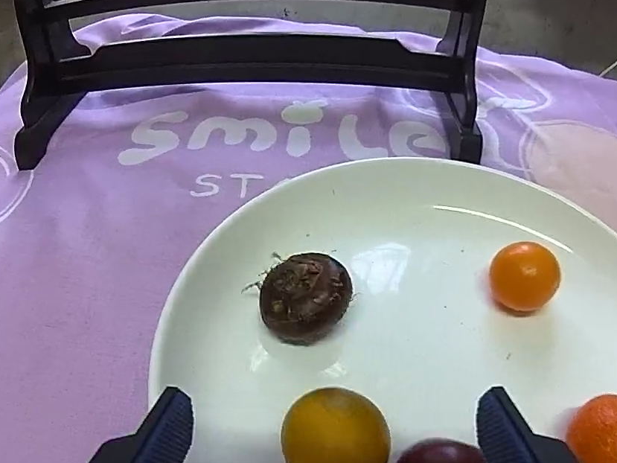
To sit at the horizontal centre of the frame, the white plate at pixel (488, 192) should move left.
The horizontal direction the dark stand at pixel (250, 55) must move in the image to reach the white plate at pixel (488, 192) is right.
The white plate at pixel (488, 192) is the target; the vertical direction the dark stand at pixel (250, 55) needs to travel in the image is down.
